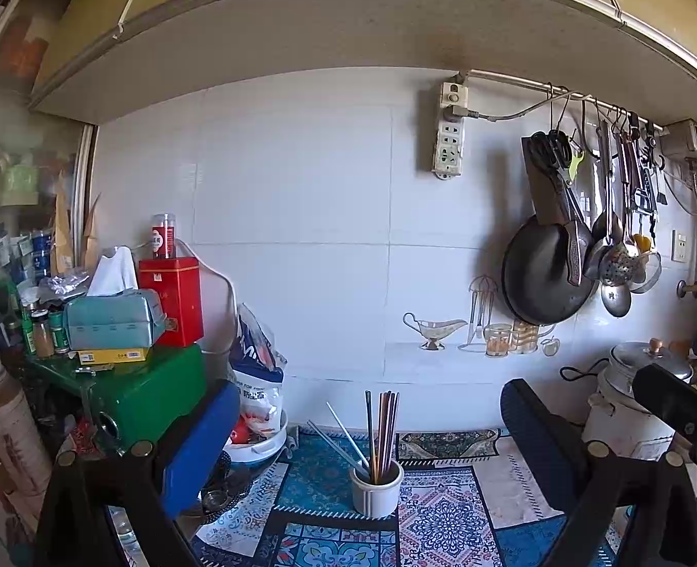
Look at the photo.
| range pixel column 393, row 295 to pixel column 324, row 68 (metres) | 0.515 |
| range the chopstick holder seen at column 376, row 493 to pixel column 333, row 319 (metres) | 0.354 |
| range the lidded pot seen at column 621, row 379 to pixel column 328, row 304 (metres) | 0.643 |
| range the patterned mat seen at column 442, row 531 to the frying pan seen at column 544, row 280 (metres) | 0.499 |
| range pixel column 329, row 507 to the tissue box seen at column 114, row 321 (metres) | 0.531 |
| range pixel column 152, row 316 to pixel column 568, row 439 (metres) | 0.619 |
